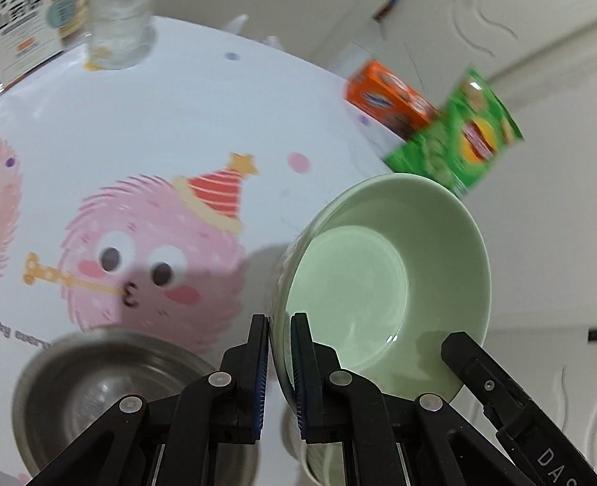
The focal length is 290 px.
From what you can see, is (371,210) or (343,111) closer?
(371,210)

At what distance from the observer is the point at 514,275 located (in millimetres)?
869

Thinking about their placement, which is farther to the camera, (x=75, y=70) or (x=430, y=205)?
(x=75, y=70)

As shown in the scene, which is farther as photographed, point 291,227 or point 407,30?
point 407,30

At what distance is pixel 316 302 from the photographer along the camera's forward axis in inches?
5.86

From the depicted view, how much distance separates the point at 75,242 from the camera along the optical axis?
0.616 feet

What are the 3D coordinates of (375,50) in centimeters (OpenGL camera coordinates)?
(55.7, 134.1, -167.4)

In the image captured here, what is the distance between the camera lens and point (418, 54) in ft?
4.35

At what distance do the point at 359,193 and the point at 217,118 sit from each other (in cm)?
21.4

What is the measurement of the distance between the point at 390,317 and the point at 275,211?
0.16 metres

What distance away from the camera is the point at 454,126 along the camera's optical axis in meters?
0.31

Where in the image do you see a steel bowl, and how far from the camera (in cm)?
[90,389], 16.6 cm

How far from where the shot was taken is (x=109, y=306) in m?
0.19

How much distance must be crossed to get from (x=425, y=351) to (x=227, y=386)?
0.12 meters

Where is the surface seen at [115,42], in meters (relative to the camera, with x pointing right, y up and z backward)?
(-0.177, 0.201, -0.196)

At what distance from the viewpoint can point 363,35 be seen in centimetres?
171.6

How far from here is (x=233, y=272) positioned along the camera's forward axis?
0.816 feet

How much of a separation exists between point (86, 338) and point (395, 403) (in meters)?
0.17
